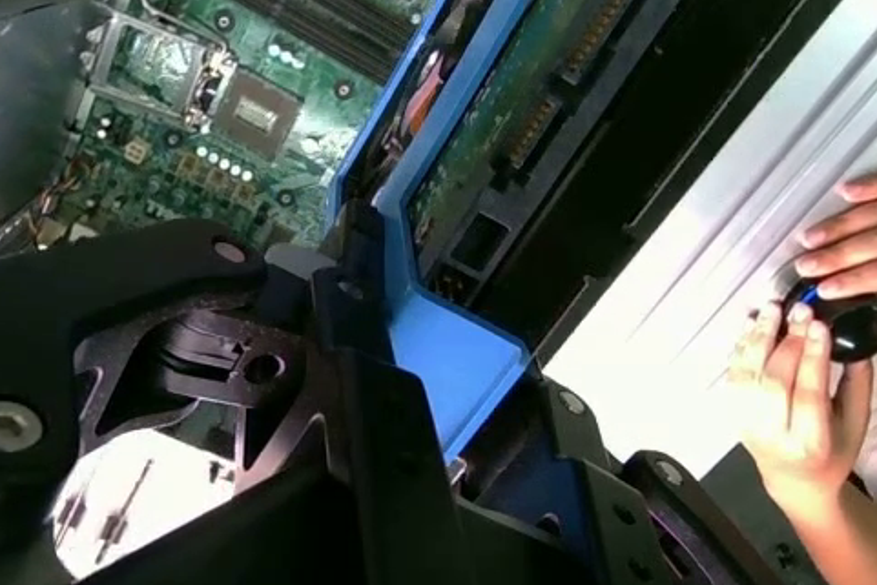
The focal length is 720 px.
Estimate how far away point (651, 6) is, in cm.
11.5
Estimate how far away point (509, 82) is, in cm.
13.2
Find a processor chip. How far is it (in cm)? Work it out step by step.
Pixel: (257, 115)
Opposite edges: (224, 98), (288, 130)
Apparent size = √((288 − 224)² + (130 − 98)²) = 72 px
Real size ≈ 4.0 cm
Distance from the camera = focal length × real size ÷ apparent size = 720 × 4.0 ÷ 72 = 40.0 cm
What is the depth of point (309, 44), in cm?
39.5
